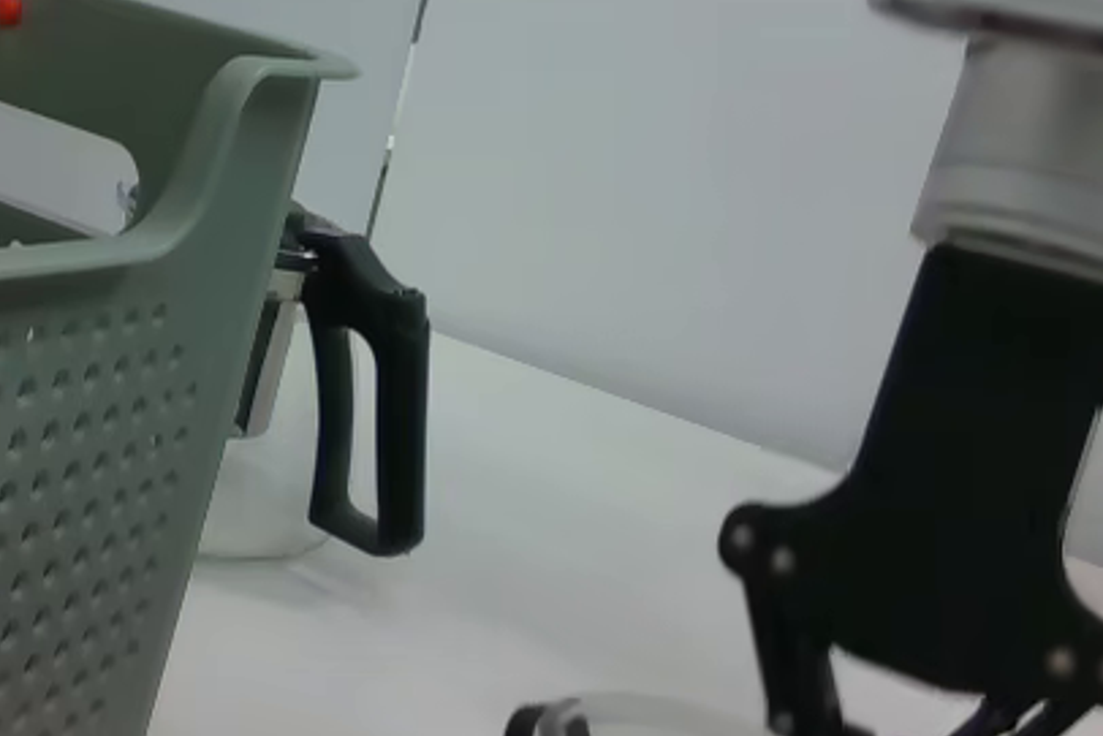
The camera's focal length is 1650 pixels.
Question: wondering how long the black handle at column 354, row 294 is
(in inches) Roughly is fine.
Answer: 4 in

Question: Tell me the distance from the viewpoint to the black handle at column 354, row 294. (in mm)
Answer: 556 mm

